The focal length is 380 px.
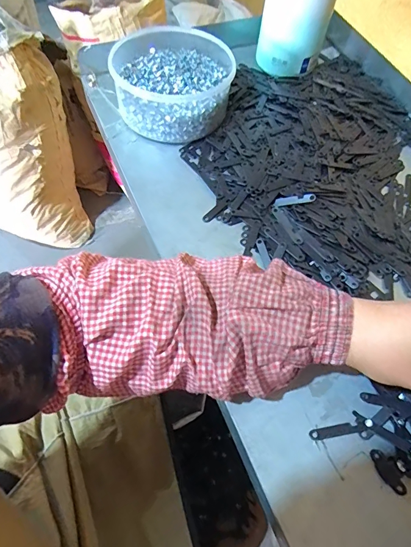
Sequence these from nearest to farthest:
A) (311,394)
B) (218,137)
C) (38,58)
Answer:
(311,394) → (218,137) → (38,58)

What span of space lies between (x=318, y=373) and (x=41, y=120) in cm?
110.1

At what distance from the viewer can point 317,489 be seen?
11.23 inches

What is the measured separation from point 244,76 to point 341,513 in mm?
542

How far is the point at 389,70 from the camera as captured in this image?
532 millimetres

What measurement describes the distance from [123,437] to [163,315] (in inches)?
10.50

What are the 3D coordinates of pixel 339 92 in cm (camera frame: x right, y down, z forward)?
(18.5, -24.8, 51.7)

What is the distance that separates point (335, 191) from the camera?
41.9cm

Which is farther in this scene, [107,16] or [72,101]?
[72,101]

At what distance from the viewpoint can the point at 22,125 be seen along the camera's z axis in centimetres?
106.7

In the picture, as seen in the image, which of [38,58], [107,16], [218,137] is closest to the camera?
[218,137]

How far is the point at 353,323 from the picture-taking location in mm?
277

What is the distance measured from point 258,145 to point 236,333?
285 millimetres

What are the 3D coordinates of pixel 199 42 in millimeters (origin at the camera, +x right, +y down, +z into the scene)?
(-8, -304, 495)

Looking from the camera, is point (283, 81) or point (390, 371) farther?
point (283, 81)

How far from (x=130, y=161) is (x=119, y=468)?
0.38 m

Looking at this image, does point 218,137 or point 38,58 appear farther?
point 38,58

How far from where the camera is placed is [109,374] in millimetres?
279

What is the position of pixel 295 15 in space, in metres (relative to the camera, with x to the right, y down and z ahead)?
(0.117, -0.336, 0.489)

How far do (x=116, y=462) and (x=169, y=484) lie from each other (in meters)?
0.08

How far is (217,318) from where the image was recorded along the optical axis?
27.9 cm

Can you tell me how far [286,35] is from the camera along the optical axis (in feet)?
1.67

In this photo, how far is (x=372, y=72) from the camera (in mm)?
553
